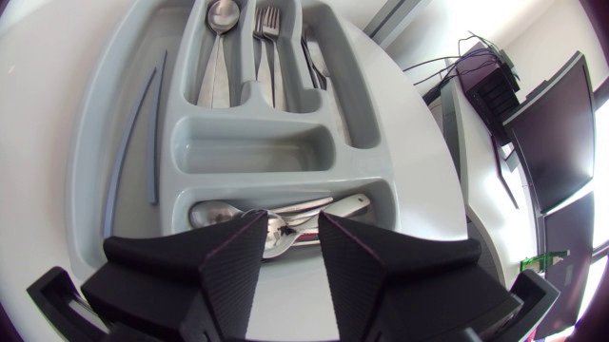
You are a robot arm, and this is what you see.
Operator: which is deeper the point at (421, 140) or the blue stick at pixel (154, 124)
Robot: point at (421, 140)
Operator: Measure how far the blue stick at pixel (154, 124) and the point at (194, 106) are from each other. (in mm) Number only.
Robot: 59
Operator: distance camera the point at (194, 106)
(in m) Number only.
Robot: 0.141
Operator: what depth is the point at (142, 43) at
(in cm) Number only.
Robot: 18.9
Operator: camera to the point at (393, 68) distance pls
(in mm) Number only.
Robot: 388
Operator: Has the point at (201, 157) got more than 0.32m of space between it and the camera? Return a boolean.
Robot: False
